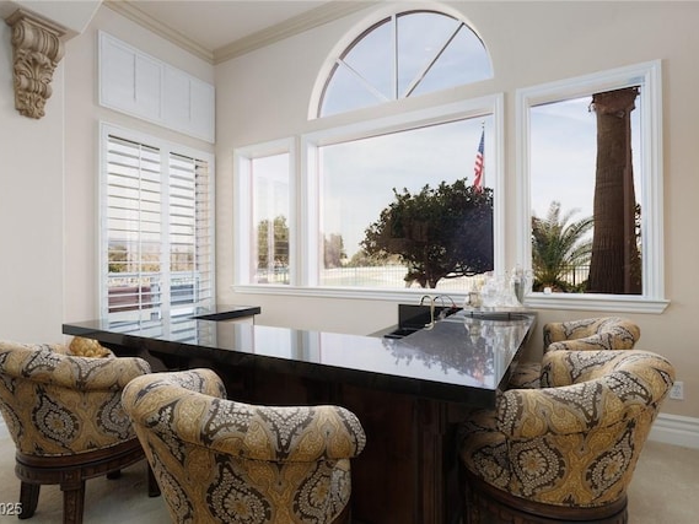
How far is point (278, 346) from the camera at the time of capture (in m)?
1.66

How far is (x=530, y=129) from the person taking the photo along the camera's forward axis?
3.31 m

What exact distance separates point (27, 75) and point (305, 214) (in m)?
2.50

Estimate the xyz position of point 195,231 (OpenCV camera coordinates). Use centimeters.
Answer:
(-182, -36, 476)

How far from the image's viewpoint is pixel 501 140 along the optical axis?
3.32 m

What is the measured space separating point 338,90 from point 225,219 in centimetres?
200

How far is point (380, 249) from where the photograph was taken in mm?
4127

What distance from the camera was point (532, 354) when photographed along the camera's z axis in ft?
10.4

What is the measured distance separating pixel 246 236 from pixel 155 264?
3.60 feet

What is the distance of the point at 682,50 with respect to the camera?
109 inches

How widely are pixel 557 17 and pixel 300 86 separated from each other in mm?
2458

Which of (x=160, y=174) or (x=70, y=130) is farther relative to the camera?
(x=160, y=174)

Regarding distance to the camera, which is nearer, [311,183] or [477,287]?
[477,287]

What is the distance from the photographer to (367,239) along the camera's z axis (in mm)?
4201

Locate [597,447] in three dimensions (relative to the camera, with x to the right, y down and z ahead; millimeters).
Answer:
(756, 565, 1235)

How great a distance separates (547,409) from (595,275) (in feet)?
7.76

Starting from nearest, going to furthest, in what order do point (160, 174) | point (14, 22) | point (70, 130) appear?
point (14, 22) → point (70, 130) → point (160, 174)

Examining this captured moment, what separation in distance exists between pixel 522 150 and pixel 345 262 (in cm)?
199

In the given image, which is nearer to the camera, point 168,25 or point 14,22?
point 14,22

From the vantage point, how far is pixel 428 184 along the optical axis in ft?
12.8

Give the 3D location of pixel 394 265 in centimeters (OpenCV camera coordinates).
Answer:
(46, 4, 405)

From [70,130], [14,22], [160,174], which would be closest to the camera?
[14,22]

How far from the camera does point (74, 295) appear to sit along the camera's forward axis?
3573 mm
